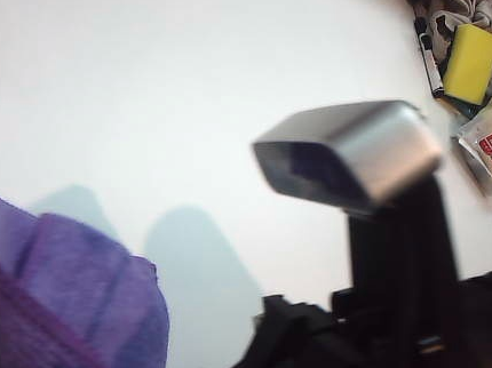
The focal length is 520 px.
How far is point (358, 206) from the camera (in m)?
0.151
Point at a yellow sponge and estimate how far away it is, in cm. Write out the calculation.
Position in the image: (475, 49)
Edges: (459, 99), (480, 29)
Size in the image = √((480 − 459)² + (99 − 29)²) = 73 px
True size ≈ 10.5 cm
Distance from the camera = focal length × true size / size in the image = 520 × 10.5 / 73 = 74.8 cm
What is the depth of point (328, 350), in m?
0.157
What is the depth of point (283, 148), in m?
0.169
